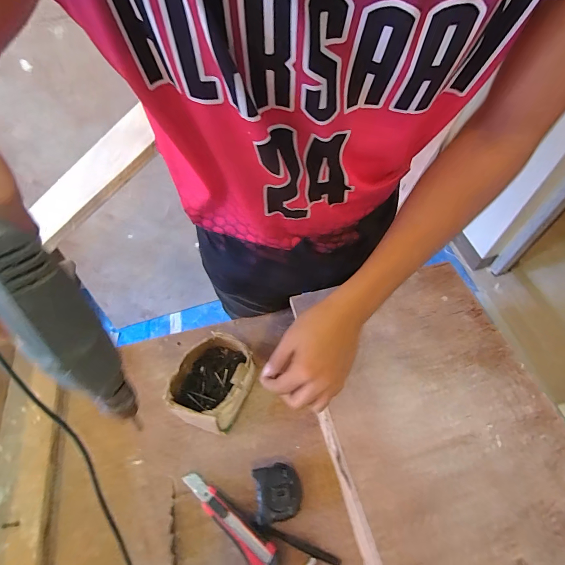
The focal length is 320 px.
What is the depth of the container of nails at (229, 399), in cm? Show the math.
Endpoints: (234, 337), (190, 424)
Actual size ~ 16.5 cm
Size in pixels = sqrt((234 - 190)**2 + (424 - 337)**2) = 97 px
Distance = focal length * actual size / size in pixels = 320 * 16.5 / 97 = 54.4 cm
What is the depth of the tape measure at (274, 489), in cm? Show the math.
Endpoints: (277, 462), (277, 522)
Actual size ~ 8.8 cm
Size in pixels = 522 - 462 = 60 px
Distance = focal length * actual size / size in pixels = 320 * 8.8 / 60 = 46.9 cm
